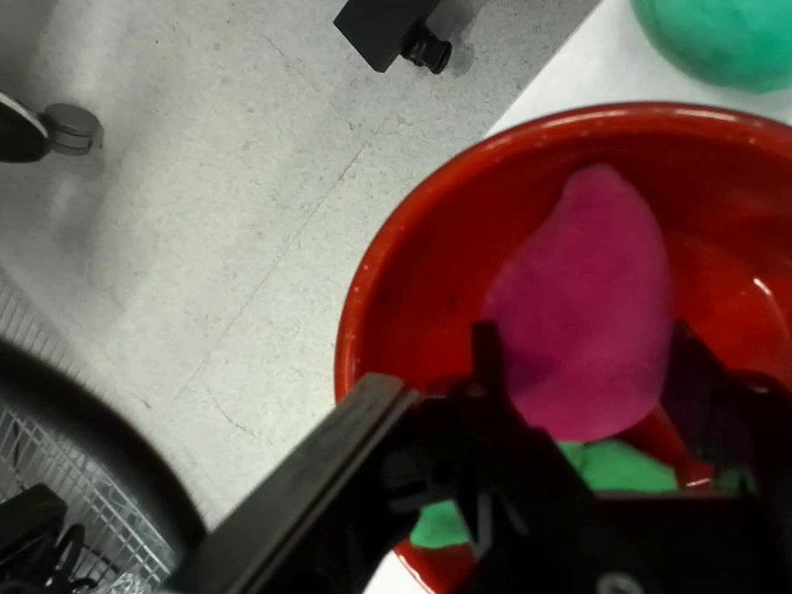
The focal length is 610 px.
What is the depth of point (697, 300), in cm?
19.1
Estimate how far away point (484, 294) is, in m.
0.201
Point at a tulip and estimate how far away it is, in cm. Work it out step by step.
Position in the image: (588, 280)
Endpoints: (499, 337), (671, 276)
Size in the image = sqrt((671 - 499)^2 + (337 - 276)^2) = 182 px
Actual size ≈ 4.5 cm
Depth = focal length * actual size / size in the image = 610 * 4.5 / 182 = 15.1 cm
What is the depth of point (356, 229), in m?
0.787
